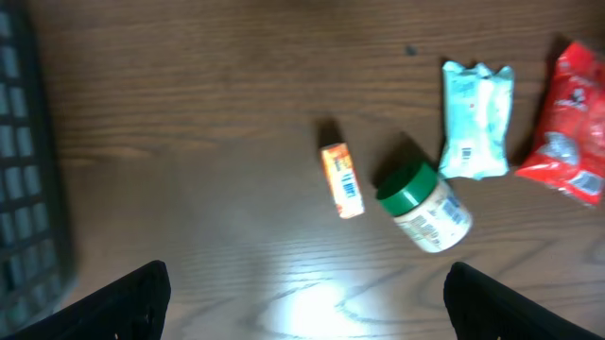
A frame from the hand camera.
Operator: Distance from the jaw tips to the red stick packet @ [563, 164] along the approach axis? Round it.
Robot: About 24cm along the axis.
Operator: Which side of the fingers is the red stick packet @ [563, 164] on, and how far over? Round it.
Robot: It comes to 29cm to the right.
Operator: What distance along the pointing axis separates the jaws from the green-lidded jar @ [417, 198]? Round it.
Robot: 19cm or so.
Operator: Could you tell me how far to the left or right the green-lidded jar @ [417, 198] is from the fingers? Round it.
Robot: My estimate is 11cm to the right.
Operator: My fingers vs the orange box @ [338, 169]: how far apart, left to right? Round it.
Robot: 3cm to the right to line up with the orange box @ [338, 169].
